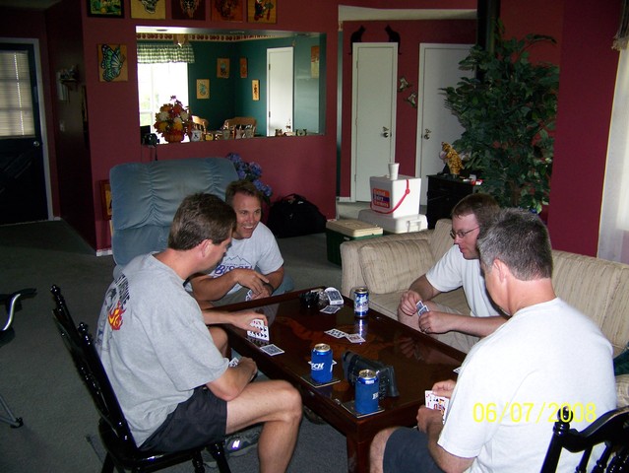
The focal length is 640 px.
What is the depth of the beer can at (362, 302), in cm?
289.5
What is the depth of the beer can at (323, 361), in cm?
235.0
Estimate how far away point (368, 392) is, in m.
1.985
